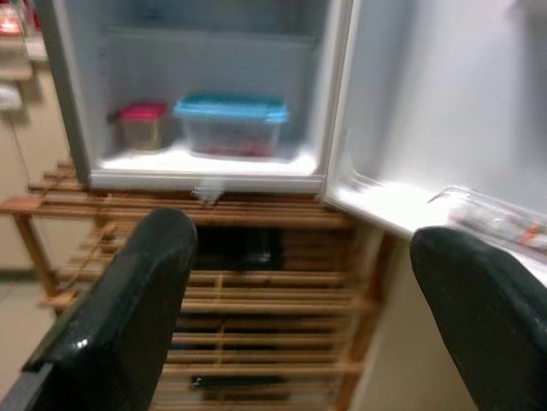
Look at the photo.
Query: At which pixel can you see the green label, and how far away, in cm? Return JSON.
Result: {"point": null, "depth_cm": null}
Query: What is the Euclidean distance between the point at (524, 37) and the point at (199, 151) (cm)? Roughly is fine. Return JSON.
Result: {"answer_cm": 46}
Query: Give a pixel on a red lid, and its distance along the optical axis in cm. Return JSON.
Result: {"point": [144, 110], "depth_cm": 58}
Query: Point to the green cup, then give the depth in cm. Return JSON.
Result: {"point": null, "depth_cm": null}
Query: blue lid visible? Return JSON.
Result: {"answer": true}
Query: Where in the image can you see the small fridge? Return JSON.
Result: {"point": [206, 103]}
